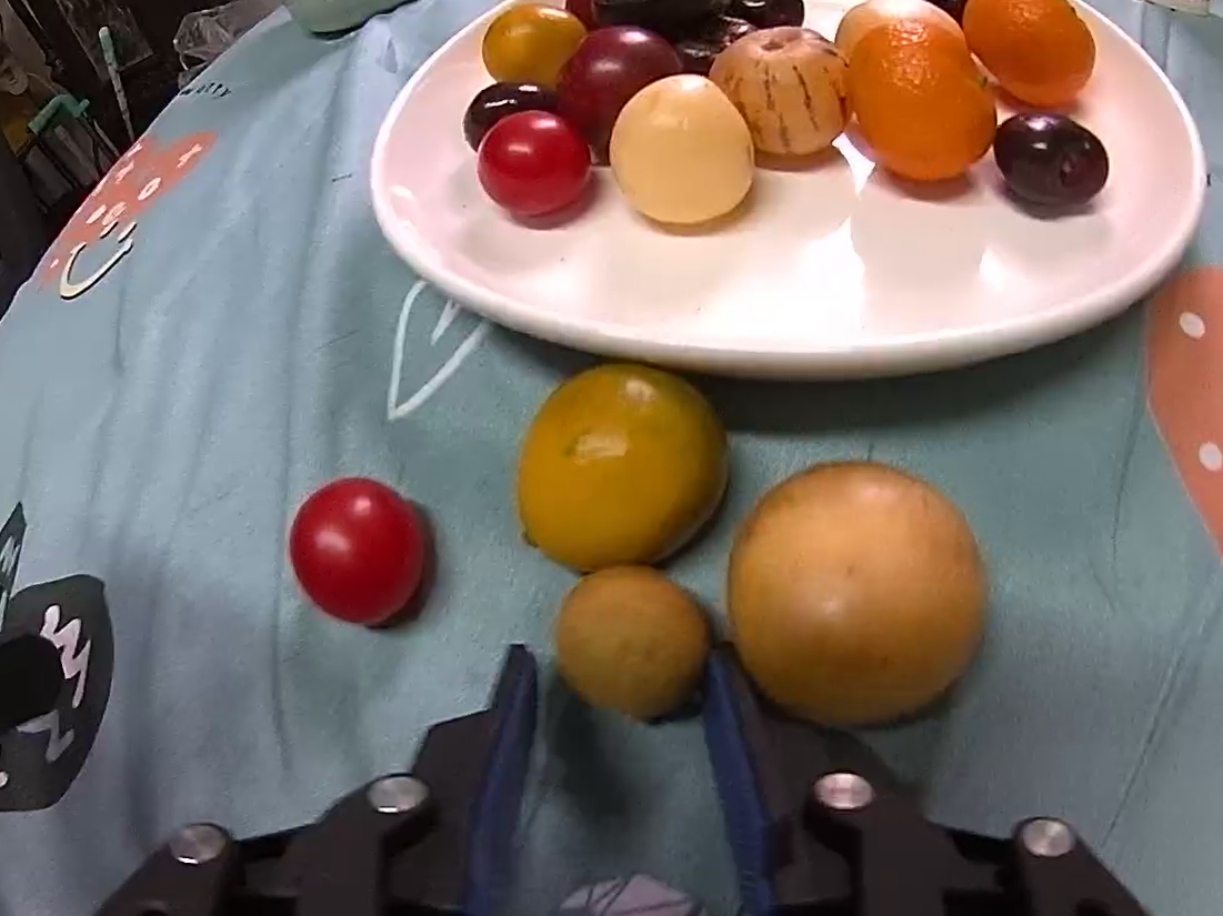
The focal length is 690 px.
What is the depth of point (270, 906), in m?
0.06
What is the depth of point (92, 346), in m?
0.24
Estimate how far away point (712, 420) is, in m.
0.12
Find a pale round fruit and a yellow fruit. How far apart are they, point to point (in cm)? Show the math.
Pale round fruit: pixel (855, 601), depth: about 9.8 cm
Yellow fruit: pixel (621, 455), depth: about 11.8 cm
Difference across the image: about 4.2 cm
Depth difference = 11.8 - 9.8 = 2.0 cm
Straight-line distance = sqrt(difference across the image^2 + depth difference^2) = sqrt(4.2^2 + 2.0^2) = 4.7 cm
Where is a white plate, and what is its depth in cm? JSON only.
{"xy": [843, 270], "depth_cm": 15.4}
